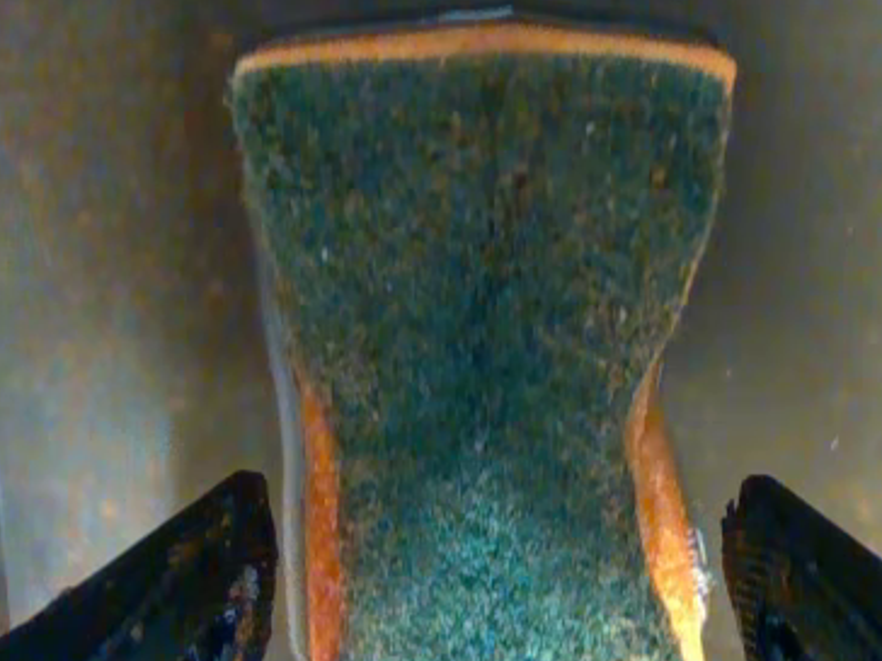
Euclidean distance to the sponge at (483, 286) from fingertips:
0.03 m
